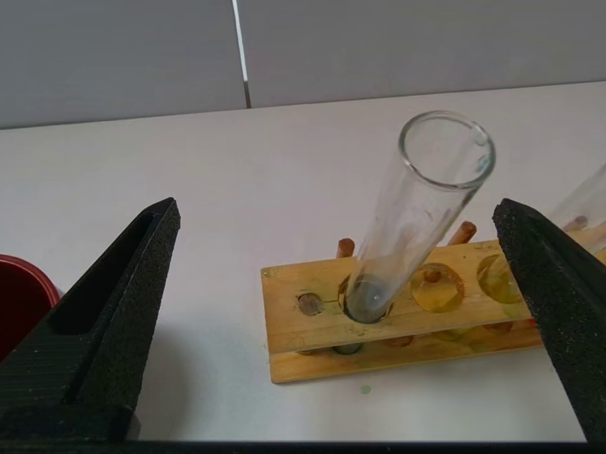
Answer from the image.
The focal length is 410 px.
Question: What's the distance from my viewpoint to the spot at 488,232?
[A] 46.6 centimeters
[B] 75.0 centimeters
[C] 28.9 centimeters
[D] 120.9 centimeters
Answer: [C] 28.9 centimeters

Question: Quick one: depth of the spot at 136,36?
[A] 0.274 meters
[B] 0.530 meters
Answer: [A] 0.274 meters

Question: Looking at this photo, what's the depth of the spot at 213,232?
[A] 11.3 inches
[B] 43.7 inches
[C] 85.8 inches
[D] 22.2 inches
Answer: [A] 11.3 inches

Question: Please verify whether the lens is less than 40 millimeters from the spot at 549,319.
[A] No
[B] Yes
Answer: [A] No

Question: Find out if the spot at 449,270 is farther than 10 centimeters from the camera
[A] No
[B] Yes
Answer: [B] Yes

